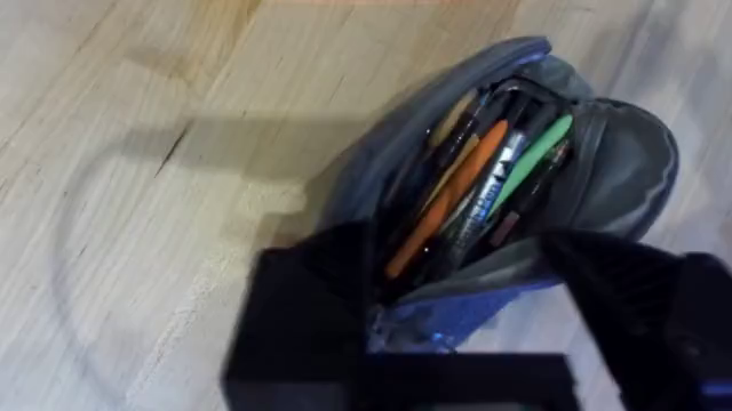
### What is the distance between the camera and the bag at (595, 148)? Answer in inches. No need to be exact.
9 inches

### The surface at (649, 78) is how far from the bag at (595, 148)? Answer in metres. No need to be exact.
0.12 metres

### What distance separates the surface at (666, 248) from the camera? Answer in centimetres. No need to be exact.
30 centimetres

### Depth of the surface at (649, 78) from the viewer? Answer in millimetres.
299 millimetres

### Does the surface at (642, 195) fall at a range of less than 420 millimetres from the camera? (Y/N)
Y

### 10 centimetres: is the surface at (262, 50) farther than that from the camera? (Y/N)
Y

